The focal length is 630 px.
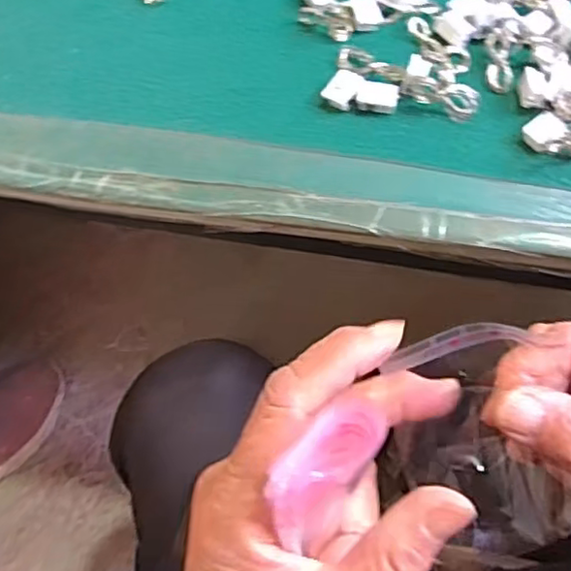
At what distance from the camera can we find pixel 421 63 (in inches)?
16.99

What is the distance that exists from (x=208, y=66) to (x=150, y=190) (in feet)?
0.384

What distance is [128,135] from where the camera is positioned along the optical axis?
476 millimetres

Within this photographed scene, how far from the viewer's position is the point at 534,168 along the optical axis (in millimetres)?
412

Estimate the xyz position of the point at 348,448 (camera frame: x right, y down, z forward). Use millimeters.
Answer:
(22, 49, 213)

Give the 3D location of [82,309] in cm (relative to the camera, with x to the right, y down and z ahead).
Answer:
(-28.9, 2.1, 104.7)

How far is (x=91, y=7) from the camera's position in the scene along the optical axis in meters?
0.524

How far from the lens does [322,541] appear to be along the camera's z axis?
24.9 cm

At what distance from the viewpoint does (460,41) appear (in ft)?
1.492

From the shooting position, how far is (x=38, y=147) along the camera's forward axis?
18.88 inches

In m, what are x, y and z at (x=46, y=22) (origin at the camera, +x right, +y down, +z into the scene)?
(-0.191, -0.218, 0.527)

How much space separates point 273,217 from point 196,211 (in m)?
0.051

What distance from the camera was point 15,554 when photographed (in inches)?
38.22

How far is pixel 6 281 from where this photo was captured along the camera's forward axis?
1.052 metres

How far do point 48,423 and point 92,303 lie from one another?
0.168 meters
